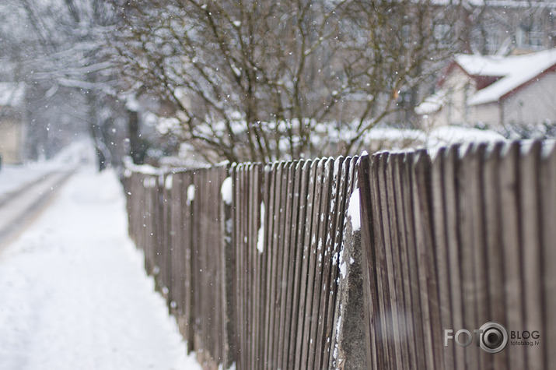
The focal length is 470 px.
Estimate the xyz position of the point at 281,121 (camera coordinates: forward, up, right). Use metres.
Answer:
(7.06, 0.95, 0.06)

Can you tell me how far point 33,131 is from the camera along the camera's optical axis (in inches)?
2571

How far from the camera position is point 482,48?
1334cm

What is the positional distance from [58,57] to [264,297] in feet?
38.7

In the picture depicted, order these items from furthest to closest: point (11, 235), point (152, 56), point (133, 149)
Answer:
point (133, 149), point (11, 235), point (152, 56)

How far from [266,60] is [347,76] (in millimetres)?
1095

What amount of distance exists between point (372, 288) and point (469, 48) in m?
7.57

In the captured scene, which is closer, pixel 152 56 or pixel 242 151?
pixel 152 56

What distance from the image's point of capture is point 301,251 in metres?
2.65

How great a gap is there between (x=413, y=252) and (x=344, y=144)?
16.2 ft

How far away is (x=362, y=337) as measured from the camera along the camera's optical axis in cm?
209

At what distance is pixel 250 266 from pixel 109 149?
33142 mm

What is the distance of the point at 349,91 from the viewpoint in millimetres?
6242

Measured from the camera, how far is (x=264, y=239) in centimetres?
321

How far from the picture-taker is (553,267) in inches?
42.1

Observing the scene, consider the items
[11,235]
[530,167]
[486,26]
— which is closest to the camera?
[530,167]

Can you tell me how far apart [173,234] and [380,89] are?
11.1ft

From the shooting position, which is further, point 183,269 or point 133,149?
point 133,149

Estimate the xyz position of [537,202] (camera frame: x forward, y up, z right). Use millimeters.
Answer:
(1089, -42, 606)

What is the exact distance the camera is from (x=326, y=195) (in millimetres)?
2336

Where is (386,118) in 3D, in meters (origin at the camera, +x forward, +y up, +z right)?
(23.53, 3.37, 5.49)

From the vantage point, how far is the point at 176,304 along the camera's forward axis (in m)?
6.28
